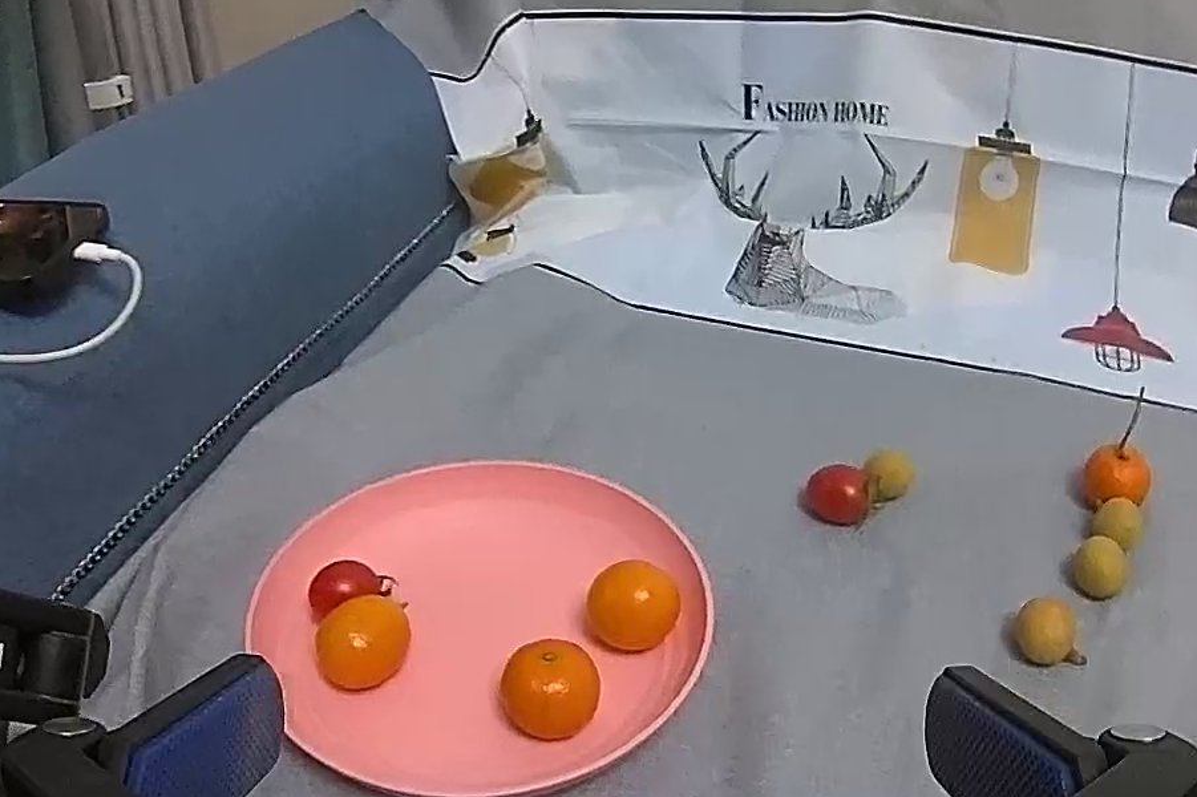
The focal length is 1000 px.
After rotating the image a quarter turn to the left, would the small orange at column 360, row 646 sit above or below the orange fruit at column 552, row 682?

below

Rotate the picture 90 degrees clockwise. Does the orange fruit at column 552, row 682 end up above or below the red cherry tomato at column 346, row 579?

below

